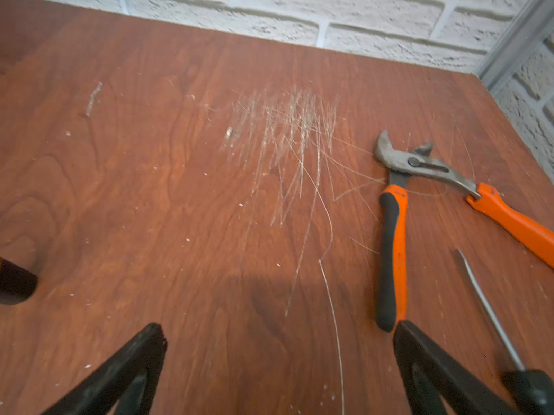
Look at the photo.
[request] Compute the x-y correction (tool frame, no approach) needed to point the gripper at the screwdriver. [cm] Round it. Format: JSON Positive means right and down.
[reply] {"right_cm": 14, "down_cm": 6}
[request] Robot self-check: advance 2.8 centimeters in gripper direction; still short of the screwdriver? Format: JSON
[reply] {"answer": false}
